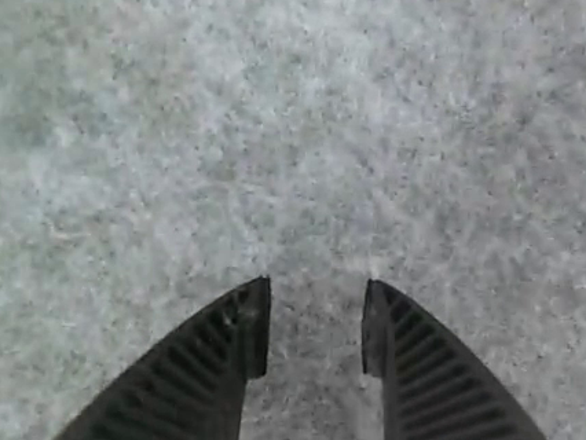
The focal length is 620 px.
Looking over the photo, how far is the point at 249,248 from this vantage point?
139 millimetres

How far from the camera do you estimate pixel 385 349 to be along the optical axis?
112mm

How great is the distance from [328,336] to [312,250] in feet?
0.064

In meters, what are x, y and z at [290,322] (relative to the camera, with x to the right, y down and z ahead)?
(0.000, 0.023, 0.139)

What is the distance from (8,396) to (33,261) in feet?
0.090

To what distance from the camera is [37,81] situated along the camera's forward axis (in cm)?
13.4

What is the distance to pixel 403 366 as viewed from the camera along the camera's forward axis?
0.105 meters

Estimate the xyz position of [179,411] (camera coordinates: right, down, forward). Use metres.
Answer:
(-0.017, 0.028, 0.094)

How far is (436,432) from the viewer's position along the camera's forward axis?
90mm

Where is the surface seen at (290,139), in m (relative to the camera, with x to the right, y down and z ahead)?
(0.000, -0.018, 0.141)

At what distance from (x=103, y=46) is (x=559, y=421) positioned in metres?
0.137

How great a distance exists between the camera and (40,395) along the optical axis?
13.3 cm

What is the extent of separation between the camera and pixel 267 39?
14.1 cm

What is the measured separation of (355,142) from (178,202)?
4.2 cm

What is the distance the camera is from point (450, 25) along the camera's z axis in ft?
0.483

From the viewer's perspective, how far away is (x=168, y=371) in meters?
0.102

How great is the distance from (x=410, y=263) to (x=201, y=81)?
0.063 m

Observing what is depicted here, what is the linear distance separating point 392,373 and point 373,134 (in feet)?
0.198
